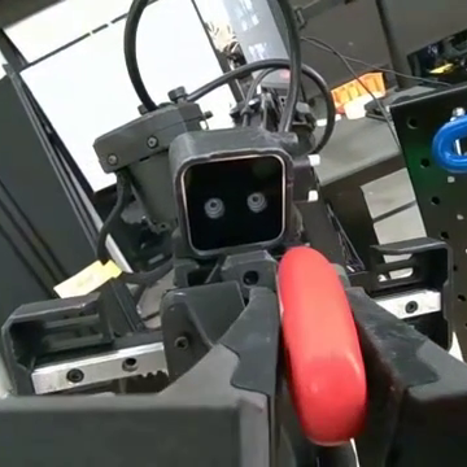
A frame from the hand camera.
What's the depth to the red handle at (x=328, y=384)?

6.9 cm.

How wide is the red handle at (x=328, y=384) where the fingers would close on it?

1.3 cm.

